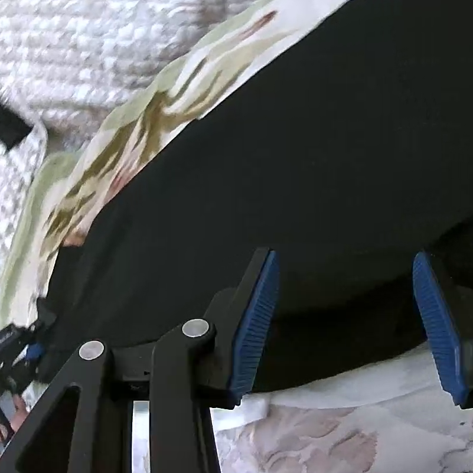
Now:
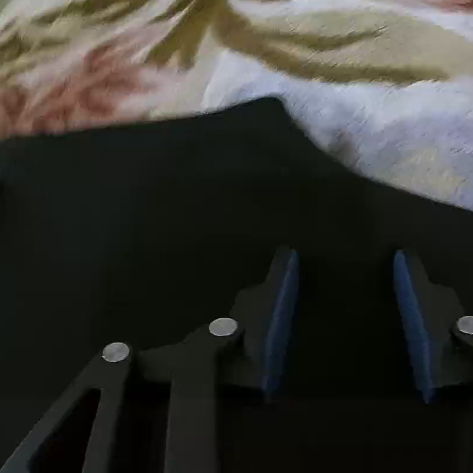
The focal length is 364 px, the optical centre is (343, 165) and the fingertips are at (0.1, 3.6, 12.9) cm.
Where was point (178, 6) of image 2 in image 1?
[142, 133]
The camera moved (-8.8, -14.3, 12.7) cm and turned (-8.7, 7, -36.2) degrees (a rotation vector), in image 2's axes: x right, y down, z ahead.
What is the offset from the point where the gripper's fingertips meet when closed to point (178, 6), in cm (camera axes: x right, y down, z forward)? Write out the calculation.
Match in image 1: (142, 133)
Lens distortion: too large to triangulate
Depth by eye: about 26.3 cm
Right of the camera: about -14.0 cm
Down from the camera: about -13.4 cm
Offset = (right, down, depth) - fingertips = (-14.0, -13.4, 26.3) - (0.1, 3.6, 12.9) = (-14.1, -17.0, 13.4) cm
Between the fingers? no
